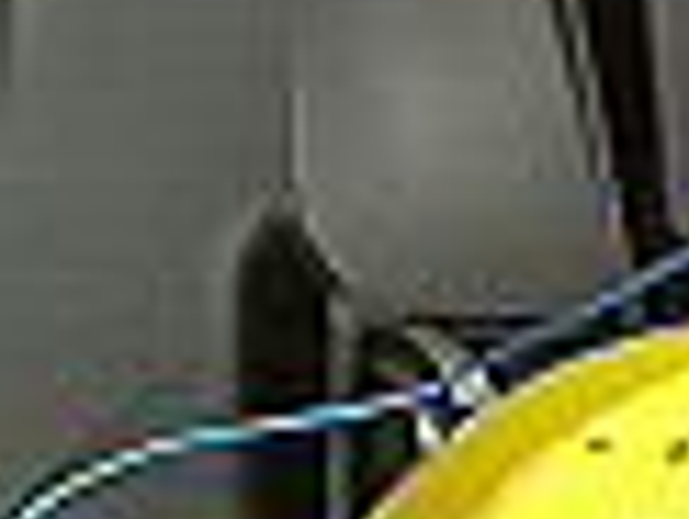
Q1. Checking: how far is the surface at [333, 377] from my camera right now, in centimetres? Roughly is fine.
A1. 45 cm

Q2. Checking: how far is the surface at [73, 479] from my camera right now, in centimetres? Roughly is fine.
A2. 39 cm

Q3. Checking: how far is the surface at [84, 208] from my camera right now, in centimetres? Roughly is fine.
A3. 42 cm

Q4. Checking: how far is the surface at [615, 220] from my camera right now, in centimetres? Roughly is fine.
A4. 59 cm

Q5. Checking: how far is the surface at [242, 242] from my camera right now, in centimetres? Roughly is fine.
A5. 45 cm

Q6. Checking: how far is the surface at [310, 513] from my camera right now, in centimetres? Roughly is fine.
A6. 43 cm

